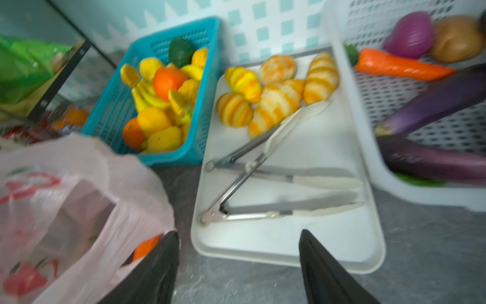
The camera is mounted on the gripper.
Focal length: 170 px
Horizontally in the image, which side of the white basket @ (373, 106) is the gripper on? Left.
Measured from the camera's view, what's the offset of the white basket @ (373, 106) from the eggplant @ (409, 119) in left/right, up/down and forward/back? Left 0.003 m / up 0.031 m / forward 0.059 m.
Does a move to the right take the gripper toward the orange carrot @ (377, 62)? Yes.
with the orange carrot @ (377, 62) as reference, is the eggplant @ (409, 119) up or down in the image Down.
